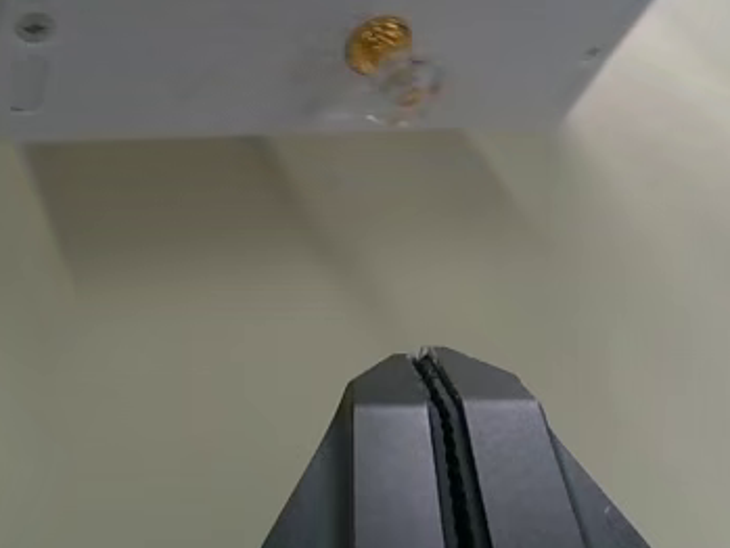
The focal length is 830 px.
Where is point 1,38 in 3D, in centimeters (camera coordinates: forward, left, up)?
(13.6, 6.1, 3.9)

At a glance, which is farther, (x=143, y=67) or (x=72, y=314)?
(x=72, y=314)

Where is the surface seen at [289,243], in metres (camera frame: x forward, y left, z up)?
(0.238, 0.022, 0.009)

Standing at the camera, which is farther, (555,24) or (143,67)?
(555,24)

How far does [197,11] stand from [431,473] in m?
0.107

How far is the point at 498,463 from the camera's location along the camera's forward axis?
71 mm

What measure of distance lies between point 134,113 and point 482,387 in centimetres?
10.6

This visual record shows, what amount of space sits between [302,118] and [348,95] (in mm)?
11

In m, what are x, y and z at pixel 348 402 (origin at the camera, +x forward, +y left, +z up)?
(0.078, 0.002, -0.012)

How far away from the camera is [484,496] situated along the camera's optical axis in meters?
0.067

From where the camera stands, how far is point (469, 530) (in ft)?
0.215

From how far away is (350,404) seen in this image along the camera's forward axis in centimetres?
7.7

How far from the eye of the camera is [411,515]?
65 mm

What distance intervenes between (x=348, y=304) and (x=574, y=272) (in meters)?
0.091

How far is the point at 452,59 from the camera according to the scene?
0.189m

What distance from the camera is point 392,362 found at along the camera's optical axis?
0.089 metres

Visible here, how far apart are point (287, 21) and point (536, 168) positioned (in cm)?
17.5

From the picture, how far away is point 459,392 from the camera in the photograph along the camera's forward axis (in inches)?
3.11

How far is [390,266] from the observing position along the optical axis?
0.248 m
